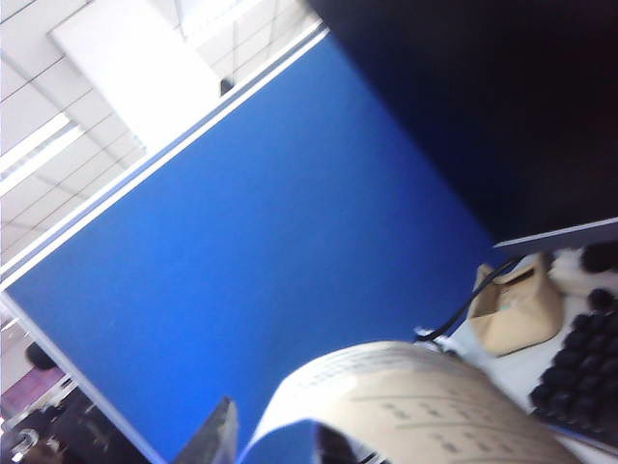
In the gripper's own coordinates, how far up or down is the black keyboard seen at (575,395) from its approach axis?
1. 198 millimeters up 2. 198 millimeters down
2
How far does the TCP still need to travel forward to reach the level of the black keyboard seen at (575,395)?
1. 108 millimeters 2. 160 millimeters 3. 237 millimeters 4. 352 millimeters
2
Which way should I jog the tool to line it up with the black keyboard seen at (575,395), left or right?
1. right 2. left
1
